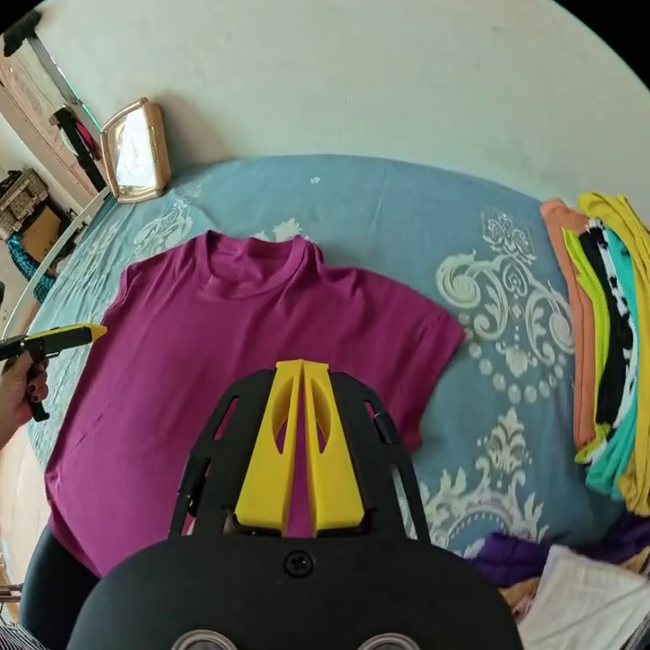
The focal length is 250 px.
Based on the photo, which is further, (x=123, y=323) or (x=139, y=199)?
(x=139, y=199)

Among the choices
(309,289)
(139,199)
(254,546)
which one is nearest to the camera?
(254,546)

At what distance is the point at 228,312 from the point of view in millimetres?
329

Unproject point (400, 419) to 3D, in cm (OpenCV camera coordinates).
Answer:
(7.3, 8.7, 22.2)

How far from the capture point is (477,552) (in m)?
0.146

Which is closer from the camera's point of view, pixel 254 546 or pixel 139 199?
pixel 254 546

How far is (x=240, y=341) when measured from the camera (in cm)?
30.1

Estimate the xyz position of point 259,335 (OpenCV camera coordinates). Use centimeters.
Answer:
(-8.0, 1.2, 30.1)

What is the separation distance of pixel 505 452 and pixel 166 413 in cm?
39.3

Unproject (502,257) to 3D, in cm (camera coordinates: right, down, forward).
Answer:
(25.5, -10.8, 31.5)

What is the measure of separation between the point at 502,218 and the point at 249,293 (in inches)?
16.87

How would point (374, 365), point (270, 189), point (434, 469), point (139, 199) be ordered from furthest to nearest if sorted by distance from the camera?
point (139, 199) > point (270, 189) > point (374, 365) > point (434, 469)

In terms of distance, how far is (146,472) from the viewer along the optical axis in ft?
0.734

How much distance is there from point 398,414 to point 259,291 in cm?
23.5

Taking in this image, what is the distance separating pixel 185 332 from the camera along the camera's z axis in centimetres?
32.6

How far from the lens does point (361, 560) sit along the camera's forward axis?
1.48 inches

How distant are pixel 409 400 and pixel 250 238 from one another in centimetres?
31.9

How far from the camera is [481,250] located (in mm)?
323

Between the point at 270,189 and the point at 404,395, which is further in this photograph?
the point at 270,189

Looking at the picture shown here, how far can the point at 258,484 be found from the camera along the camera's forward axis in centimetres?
5.8

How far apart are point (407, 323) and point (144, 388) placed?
358 millimetres

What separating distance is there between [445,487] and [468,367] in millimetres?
125

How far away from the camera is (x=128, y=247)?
19.92 inches
